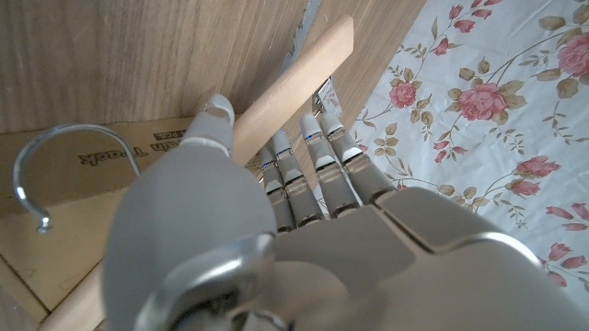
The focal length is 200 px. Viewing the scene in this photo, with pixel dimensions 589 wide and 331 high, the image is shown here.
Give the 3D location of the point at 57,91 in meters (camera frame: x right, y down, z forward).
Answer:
(-0.148, -0.047, 0.131)

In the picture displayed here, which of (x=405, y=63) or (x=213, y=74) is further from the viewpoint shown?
(x=405, y=63)

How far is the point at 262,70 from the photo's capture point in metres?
0.224

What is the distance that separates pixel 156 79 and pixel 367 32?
29.9 cm

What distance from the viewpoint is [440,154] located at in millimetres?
376

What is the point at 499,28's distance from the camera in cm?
31.9

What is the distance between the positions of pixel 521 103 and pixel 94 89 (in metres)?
0.513

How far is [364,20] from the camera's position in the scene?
0.293 meters

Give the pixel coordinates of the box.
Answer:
(83,170)

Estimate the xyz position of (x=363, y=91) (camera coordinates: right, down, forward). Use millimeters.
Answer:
(147, -147, 412)

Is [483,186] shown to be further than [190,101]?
Yes

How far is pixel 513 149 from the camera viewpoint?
1.035ft

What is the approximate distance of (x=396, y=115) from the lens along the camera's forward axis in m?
0.416

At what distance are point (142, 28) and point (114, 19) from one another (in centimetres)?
1.5

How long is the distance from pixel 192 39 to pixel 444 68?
0.412 m

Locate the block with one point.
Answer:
(294, 82)

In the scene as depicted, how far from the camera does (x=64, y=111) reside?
0.138m

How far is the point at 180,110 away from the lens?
0.623 feet

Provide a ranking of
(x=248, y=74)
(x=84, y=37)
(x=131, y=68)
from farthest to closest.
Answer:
(x=248, y=74)
(x=131, y=68)
(x=84, y=37)

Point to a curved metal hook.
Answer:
[17, 176]
